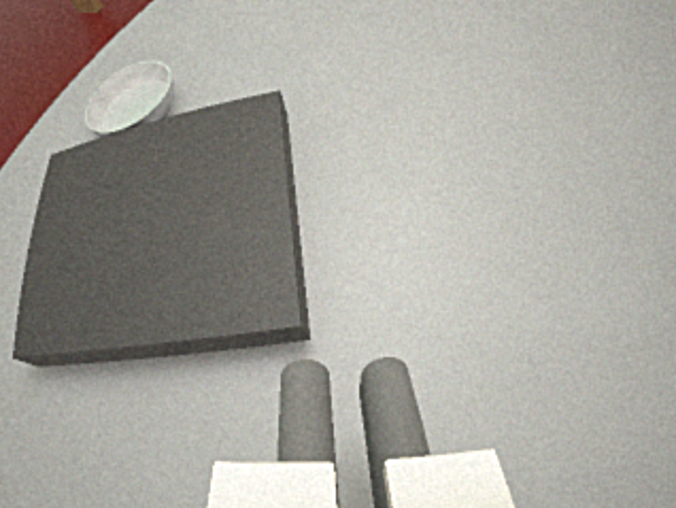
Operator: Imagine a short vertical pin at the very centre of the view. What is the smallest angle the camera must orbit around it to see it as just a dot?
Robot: 25°
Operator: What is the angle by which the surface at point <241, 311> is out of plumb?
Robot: 90°
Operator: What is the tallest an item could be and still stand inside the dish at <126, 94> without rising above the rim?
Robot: 0.6 in
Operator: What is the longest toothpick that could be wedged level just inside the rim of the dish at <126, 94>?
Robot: 2.6 in
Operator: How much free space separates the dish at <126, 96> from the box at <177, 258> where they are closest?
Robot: 0.2 in
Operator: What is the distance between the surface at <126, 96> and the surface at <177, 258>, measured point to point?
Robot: 6.6 in
